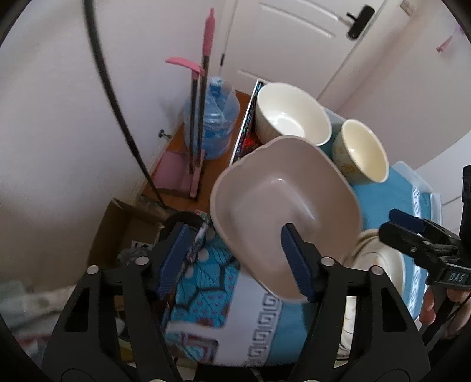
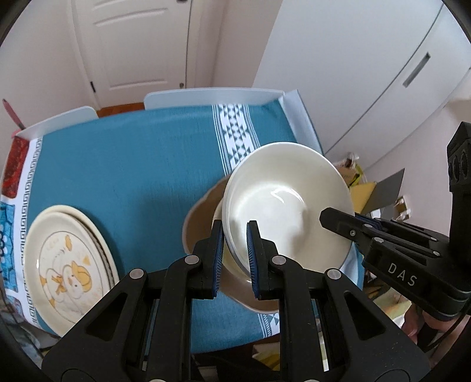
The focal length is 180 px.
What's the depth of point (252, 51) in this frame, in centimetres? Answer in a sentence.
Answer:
I'd say 36.3 centimetres.
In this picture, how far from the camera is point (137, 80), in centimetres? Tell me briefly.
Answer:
95.1 centimetres.
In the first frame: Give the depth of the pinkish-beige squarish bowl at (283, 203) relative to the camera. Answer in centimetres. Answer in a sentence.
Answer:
It's 23.2 centimetres away.
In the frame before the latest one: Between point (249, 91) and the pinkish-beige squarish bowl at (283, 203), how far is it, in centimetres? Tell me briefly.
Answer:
About 126.4 centimetres.
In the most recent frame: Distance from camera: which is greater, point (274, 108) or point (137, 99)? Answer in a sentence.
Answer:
Point (137, 99) is further away.
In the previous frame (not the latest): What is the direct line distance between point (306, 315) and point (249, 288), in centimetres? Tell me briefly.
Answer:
About 10.0 centimetres apart.
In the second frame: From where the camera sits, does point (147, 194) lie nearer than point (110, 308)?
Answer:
No.
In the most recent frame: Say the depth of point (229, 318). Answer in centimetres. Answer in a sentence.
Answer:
That's 17.9 centimetres.
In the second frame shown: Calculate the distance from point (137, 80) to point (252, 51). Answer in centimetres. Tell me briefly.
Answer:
roughly 100.8 centimetres
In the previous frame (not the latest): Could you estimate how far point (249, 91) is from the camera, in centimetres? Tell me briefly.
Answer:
Approximately 125.2 centimetres.
